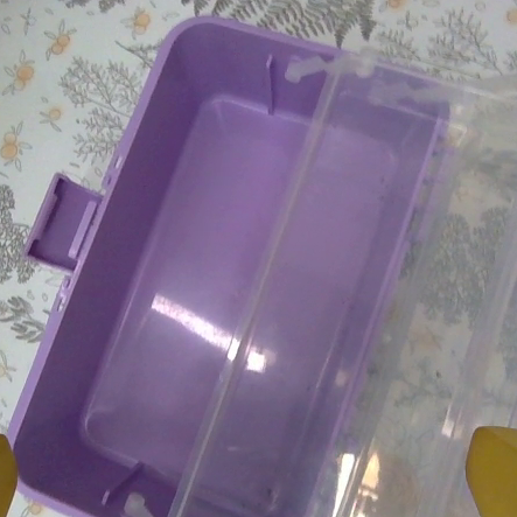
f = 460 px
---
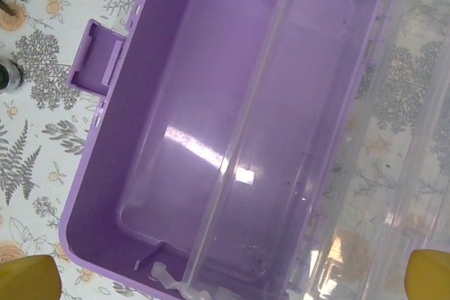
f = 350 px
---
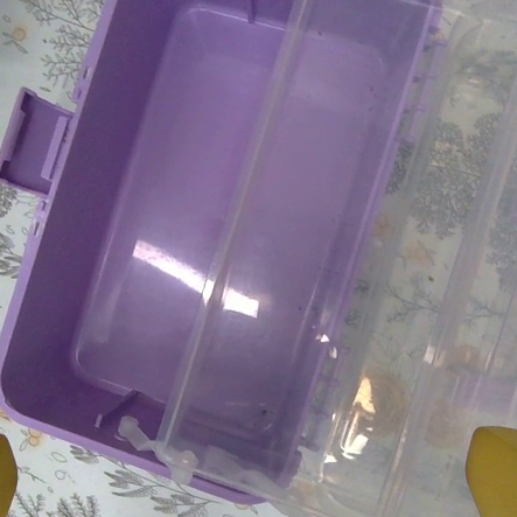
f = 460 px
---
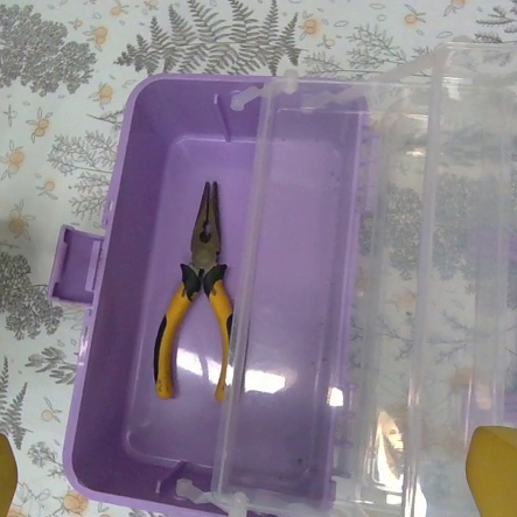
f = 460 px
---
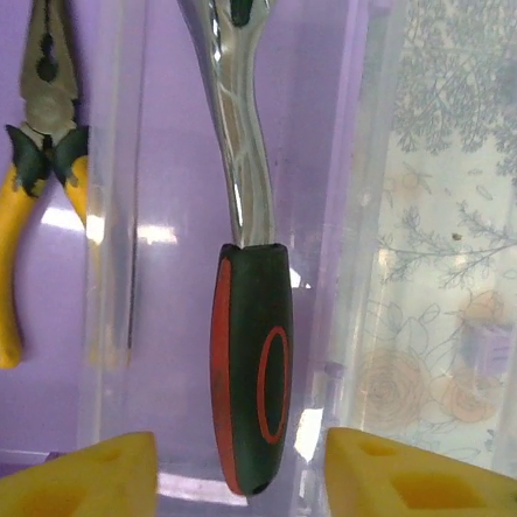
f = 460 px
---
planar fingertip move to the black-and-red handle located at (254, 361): right by 3 mm / up by 10 mm
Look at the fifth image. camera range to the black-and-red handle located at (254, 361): 104 mm
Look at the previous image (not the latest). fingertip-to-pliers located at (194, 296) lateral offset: left by 29 mm
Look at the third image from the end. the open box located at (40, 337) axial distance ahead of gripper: 146 mm
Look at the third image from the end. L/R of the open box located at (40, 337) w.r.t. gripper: left
